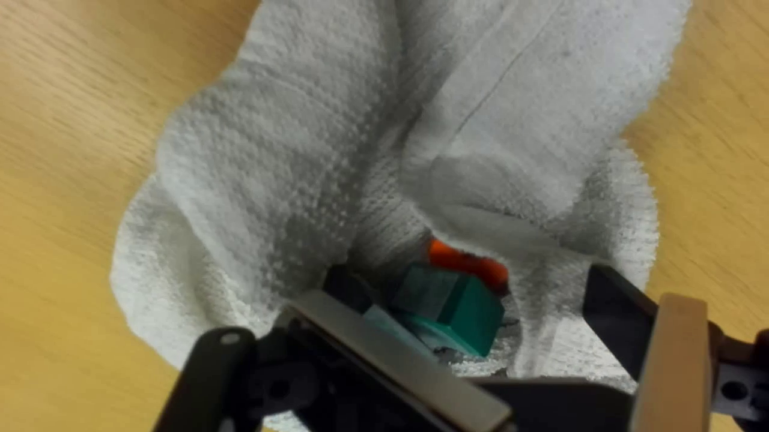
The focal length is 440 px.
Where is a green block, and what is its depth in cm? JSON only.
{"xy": [447, 308], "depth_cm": 16.4}
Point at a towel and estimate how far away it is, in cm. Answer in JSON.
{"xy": [404, 120], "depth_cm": 16.3}
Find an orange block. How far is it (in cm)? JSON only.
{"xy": [449, 258], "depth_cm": 17.9}
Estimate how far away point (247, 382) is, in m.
0.097
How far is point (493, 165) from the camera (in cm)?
16.4
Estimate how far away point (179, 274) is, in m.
0.183
